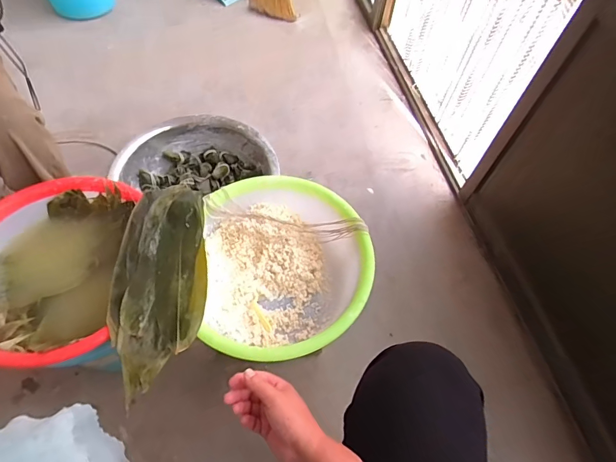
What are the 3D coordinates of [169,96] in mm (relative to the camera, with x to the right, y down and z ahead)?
(-498, -485, 1381)

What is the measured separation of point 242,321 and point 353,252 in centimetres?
24.6

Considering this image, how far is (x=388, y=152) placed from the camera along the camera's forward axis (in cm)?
121.6

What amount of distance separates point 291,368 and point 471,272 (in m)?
0.521

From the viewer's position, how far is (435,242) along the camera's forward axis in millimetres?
1067

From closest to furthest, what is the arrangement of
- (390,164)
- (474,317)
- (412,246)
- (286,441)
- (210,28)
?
(286,441) < (474,317) < (412,246) < (390,164) < (210,28)

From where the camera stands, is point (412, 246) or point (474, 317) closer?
point (474, 317)

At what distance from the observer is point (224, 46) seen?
57.92 inches

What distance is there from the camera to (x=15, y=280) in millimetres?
705

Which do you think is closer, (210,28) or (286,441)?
(286,441)

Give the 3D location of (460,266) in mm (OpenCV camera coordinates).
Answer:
(405, 95, 1018)

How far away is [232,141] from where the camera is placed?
1151 mm

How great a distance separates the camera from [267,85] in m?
1.372

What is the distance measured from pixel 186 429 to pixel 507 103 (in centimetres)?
103.1

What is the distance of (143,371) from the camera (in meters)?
0.573

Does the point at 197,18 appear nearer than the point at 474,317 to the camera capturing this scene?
No

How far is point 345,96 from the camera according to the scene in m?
1.337

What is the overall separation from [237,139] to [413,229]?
1.901 feet

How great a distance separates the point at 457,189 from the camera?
1081mm

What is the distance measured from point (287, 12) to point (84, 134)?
2.963 feet

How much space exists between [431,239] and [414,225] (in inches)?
2.47

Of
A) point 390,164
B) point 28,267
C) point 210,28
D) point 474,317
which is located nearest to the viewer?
point 28,267

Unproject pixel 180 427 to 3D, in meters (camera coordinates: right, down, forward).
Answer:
(-0.278, 0.431, 0.839)
